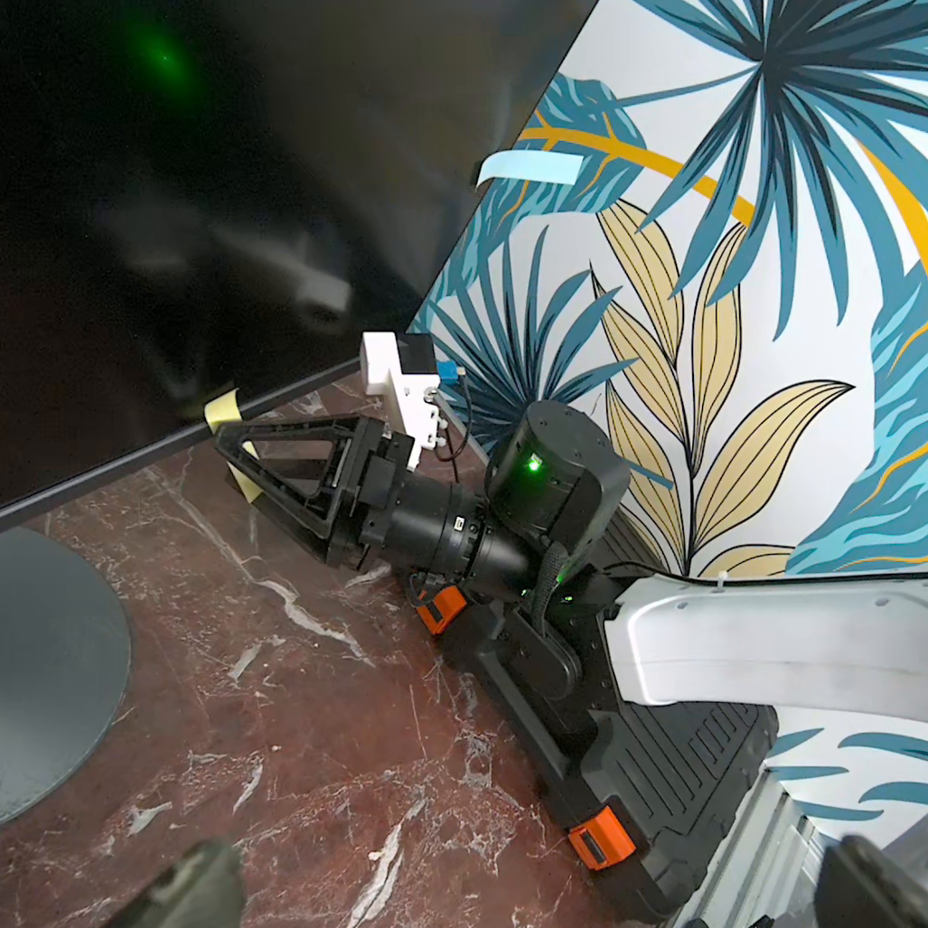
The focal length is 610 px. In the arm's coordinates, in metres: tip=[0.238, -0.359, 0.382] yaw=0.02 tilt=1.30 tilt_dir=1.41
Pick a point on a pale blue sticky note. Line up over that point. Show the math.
Pale blue sticky note: at (557, 168)
Going straight down, the gripper lands: below the picture
Gap right in the picture: about 0.032 m
Gap up in the picture: about 0.396 m
Picture right, in the arm's axes = (cos(yaw), sin(yaw)) = (cos(0.02), sin(0.02)) = (1.000, 0.020)
Picture up, in the arm's axes = (-sin(yaw), cos(yaw)) = (-0.020, 1.000)
Move = gap right * picture right + gap up * picture up = 0.032 * (1.000, 0.020) + 0.396 * (-0.020, 1.000) = (0.024, 0.397) m
New position = tip + move = (0.238, -0.359) + (0.024, 0.397) = (0.262, 0.038) m
Length of the move = sqrt(0.024^2 + 0.397^2) = 0.398 m
Lined up already (within 0.02 m)? 0.398 >= 0.02, so no
